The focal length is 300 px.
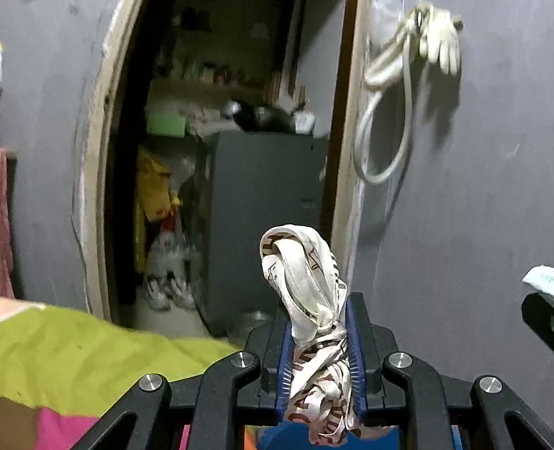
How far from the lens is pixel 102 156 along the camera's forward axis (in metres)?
0.642

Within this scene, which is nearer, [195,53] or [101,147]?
[101,147]

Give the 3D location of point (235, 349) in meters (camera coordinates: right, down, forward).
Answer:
(-0.053, 0.147, 0.336)

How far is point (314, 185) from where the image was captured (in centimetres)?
121.7

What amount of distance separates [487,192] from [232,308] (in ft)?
3.238

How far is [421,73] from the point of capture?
2.334ft

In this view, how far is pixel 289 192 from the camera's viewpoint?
1.183 m

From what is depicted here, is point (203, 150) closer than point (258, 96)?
Yes

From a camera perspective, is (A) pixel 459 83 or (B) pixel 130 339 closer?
(B) pixel 130 339

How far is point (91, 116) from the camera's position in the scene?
59.1 cm

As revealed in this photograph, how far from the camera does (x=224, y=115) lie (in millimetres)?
1887

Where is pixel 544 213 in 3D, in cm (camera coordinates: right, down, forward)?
(49.0, -2.1, 39.3)

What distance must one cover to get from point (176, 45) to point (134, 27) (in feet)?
4.126

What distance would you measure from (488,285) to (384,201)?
421 mm

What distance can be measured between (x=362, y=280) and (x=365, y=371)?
34.65 inches

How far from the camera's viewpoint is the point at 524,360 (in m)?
0.398

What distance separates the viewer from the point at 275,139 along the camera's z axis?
1120 millimetres

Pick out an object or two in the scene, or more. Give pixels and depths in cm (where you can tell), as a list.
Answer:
- bright patchwork cloth (46, 361)
- crumpled white-and-brown wrapper (312, 302): 10.2 cm
